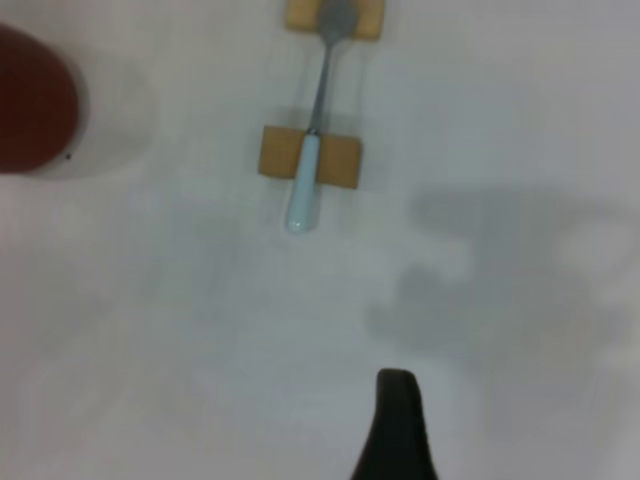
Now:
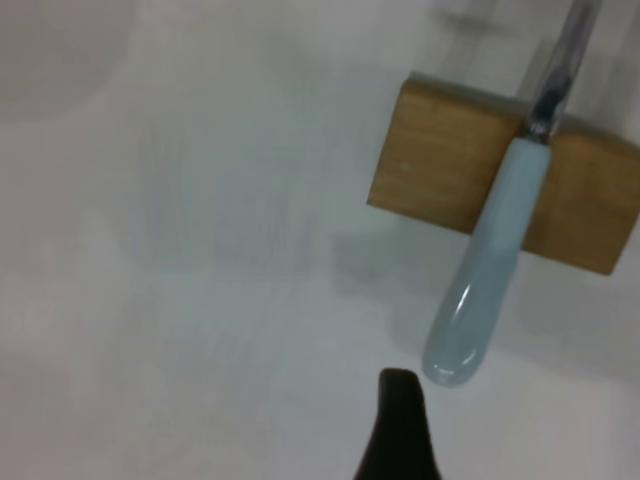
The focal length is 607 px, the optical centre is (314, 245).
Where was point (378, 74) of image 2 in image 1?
[256, 129]
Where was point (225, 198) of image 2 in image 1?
[191, 194]
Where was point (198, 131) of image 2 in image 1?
[177, 164]
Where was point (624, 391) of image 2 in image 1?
[389, 260]
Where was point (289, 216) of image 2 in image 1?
[223, 198]
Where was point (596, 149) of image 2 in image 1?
[338, 137]
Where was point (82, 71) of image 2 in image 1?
[122, 143]
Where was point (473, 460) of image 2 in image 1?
[328, 313]
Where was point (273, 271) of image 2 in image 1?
[217, 227]
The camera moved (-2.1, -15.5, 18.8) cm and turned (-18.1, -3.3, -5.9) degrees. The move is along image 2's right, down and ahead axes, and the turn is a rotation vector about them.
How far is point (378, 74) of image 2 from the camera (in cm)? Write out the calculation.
Match in image 1: (256, 129)
Lens distortion: small
Corrected for the turn = (256, 129) rotated by (18.1, 3.3, 5.9) degrees = (311, -94)
Shift in y = -94 - 74 = -168 px
Pixels from centre = -94 - 245 = -339 px
Depth = (focal length * move down - pixels from centre * move ahead) / shift = (607 * (-15.5) - (-339) * 18.8) / (-168) = (-9408.5 - (-6373.2)) / (-168) = -3035.3 / (-168) = 18.1 cm
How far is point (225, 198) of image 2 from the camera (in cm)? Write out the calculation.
Match in image 1: (191, 194)
Lens distortion: small
Corrected for the turn = (191, 194) rotated by (18.1, 3.3, 5.9) degrees = (235, -22)
Shift in y = -22 - 198 = -220 px
Pixels from centre = -22 - 245 = -267 px
Depth = (focal length * move down - pixels from centre * move ahead) / shift = (607 * (-15.5) - (-267) * 18.8) / (-220) = (-9408.5 - (-5019.6)) / (-220) = -4388.9 / (-220) = 19.9 cm
